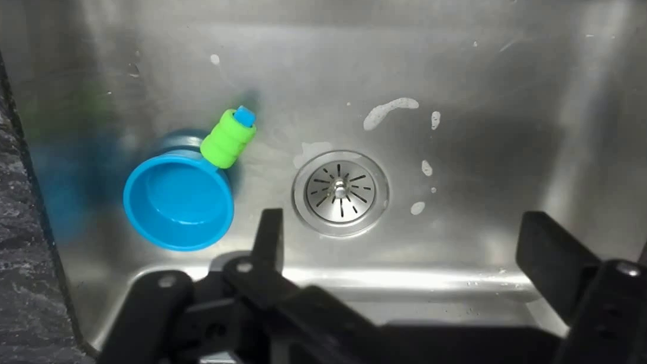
Comparing how far the drain seen at (341, 191) and the green handle seen at (229, 141) are from the camera, the farther is the drain.
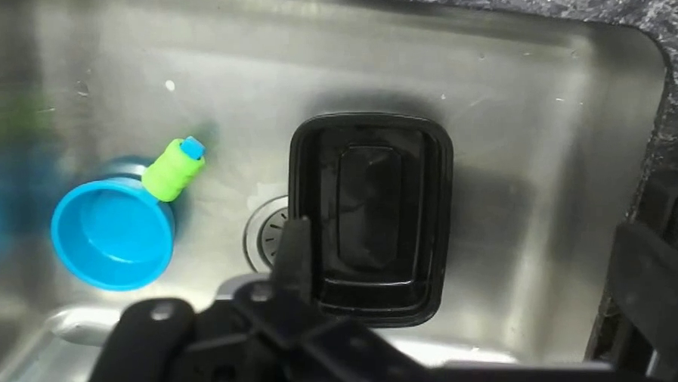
Comparing how far the surface at (585, 124) and the surface at (301, 266) are from the camera, the farther is the surface at (585, 124).
